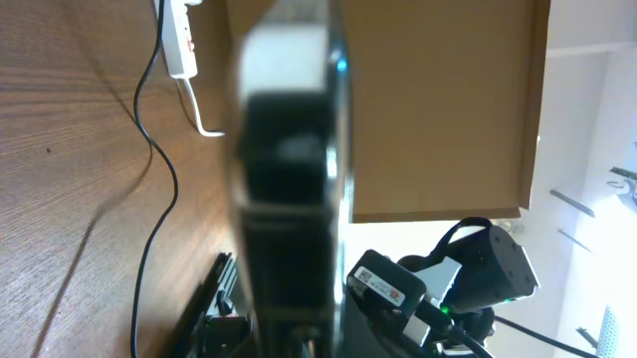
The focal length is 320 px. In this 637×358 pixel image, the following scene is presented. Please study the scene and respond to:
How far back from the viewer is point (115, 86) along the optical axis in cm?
35.3

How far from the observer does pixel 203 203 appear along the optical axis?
0.569 m

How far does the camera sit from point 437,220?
0.912 meters

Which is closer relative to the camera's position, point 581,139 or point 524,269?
point 524,269

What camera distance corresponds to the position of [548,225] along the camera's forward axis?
2.696 m

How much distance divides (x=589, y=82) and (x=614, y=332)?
1917mm

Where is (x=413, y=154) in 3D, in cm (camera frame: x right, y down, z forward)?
(25.4, -6.7, 87.1)

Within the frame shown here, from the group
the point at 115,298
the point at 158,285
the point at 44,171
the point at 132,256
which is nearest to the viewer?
the point at 44,171

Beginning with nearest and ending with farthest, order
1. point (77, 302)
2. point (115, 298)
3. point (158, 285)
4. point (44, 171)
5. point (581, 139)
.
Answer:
point (44, 171), point (77, 302), point (115, 298), point (158, 285), point (581, 139)

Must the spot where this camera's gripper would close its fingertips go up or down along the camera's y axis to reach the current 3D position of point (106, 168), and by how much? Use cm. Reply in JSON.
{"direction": "up", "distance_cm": 4.5}

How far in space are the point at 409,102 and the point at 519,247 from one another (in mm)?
625

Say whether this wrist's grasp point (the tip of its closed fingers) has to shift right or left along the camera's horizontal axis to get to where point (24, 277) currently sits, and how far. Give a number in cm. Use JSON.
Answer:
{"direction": "left", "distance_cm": 21.3}

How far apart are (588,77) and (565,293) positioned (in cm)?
186.4

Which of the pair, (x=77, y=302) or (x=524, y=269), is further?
(x=77, y=302)

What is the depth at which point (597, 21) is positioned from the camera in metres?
2.084

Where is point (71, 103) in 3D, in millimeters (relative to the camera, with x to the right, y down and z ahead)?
(-223, -68, 288)

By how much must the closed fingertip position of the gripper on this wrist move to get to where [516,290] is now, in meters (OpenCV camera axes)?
(0.143, 0.047, 0.137)

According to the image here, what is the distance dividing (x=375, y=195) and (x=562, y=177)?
7.962 feet

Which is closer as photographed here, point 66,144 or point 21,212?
point 21,212

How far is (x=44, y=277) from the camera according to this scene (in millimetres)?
249

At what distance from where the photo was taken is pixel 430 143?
860 mm

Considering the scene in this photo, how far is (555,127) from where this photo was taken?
2.436 m

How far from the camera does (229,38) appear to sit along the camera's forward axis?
2.589 feet

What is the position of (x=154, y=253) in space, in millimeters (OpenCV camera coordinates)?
(-207, 93, 405)

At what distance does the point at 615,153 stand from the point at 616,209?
410 millimetres

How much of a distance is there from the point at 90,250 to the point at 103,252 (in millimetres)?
17

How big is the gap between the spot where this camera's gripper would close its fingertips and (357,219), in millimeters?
839
